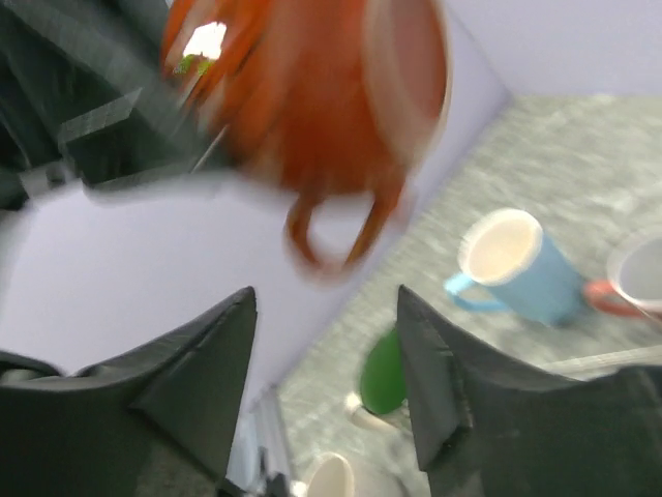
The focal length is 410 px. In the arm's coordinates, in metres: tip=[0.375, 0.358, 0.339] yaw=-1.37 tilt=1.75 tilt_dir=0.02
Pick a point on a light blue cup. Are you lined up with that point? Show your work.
Light blue cup: at (509, 256)
Spot straight below the gripper: (324, 296)
Offset right in the image ≈ 0.018 m
Offset up in the image ≈ 0.209 m
Image right, in the arm's axes = (cos(yaw), sin(yaw)) = (cos(-1.37), sin(-1.37)) = (0.199, -0.980)
Image up, in the arm's axes = (-sin(yaw), cos(yaw)) = (0.980, 0.199)
Move = offset right × image right + offset up × image up = 0.018 × (0.199, -0.980) + 0.209 × (0.980, 0.199) = (0.208, 0.024) m
Target = tip + move = (0.375, 0.358) + (0.208, 0.024) = (0.583, 0.382) m
Length of the move = √(0.208² + 0.024²) = 0.209 m
Lined up (within 0.02 m)? 0.209 ≥ 0.02, so no
